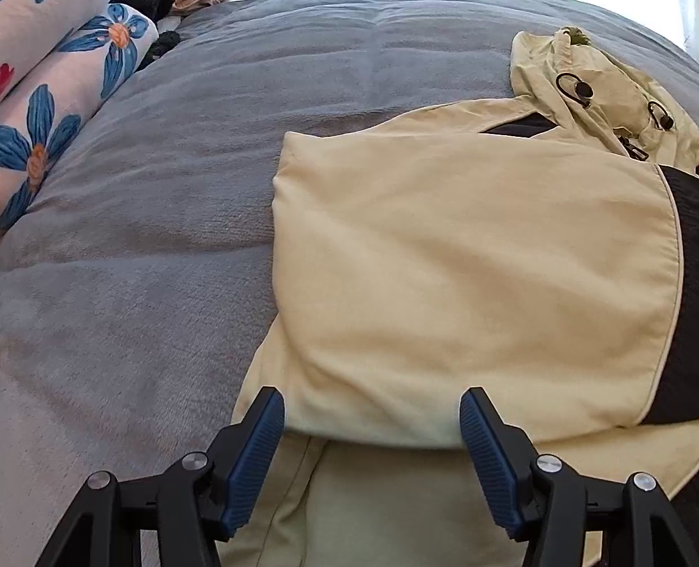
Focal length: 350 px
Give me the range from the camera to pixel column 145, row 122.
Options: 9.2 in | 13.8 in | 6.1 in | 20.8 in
13.8 in
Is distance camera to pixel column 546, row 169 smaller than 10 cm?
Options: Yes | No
No
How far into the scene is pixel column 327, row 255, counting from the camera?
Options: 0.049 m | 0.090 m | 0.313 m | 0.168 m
0.168 m
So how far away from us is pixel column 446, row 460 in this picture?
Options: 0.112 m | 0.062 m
0.112 m
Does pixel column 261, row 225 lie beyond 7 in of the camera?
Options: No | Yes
Yes
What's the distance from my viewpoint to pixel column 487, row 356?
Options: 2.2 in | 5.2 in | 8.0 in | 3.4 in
5.2 in
